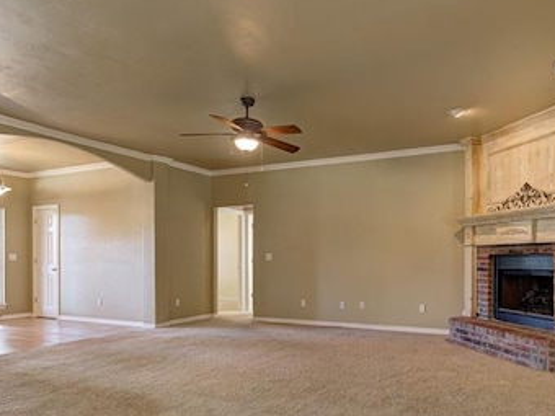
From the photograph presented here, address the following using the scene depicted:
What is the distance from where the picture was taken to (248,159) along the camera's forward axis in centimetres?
751

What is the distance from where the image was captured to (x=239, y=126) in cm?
439

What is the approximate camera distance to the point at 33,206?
30.5ft

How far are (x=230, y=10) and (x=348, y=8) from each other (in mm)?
784

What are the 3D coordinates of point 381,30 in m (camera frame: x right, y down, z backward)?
(0.78, -1.27, -3.22)

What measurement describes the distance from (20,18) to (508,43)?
11.6ft

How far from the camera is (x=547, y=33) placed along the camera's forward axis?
10.2 ft

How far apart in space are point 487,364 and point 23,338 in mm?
6255

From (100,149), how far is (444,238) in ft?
16.9

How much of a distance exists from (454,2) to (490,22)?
0.39 m

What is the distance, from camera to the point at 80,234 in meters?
8.52

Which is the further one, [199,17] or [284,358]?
[284,358]

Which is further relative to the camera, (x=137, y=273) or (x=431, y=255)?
(x=137, y=273)

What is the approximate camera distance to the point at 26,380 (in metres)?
4.18

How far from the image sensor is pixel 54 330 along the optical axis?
23.9 ft

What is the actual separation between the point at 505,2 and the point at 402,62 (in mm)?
1021

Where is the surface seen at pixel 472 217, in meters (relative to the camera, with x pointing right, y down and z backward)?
(2.60, 0.14, -5.40)

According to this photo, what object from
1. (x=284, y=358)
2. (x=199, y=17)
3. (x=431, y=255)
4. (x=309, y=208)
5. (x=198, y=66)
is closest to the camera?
(x=199, y=17)

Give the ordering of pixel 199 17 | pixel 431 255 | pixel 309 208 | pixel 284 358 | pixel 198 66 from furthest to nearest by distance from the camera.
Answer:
pixel 309 208 → pixel 431 255 → pixel 284 358 → pixel 198 66 → pixel 199 17

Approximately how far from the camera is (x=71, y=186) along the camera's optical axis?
8799 mm

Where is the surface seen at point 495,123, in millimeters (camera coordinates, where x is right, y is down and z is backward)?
(2731, -1041, -5161)

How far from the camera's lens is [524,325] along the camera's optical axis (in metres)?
4.75
